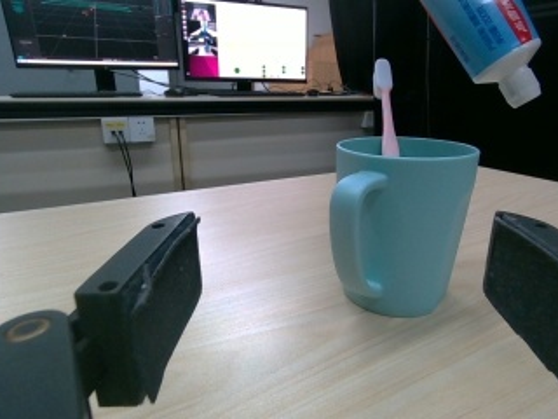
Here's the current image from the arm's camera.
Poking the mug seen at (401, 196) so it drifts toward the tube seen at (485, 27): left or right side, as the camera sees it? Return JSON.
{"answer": "left"}
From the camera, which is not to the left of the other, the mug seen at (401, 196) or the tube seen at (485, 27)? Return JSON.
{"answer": "the tube"}
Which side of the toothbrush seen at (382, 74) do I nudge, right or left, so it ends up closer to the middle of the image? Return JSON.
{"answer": "right"}
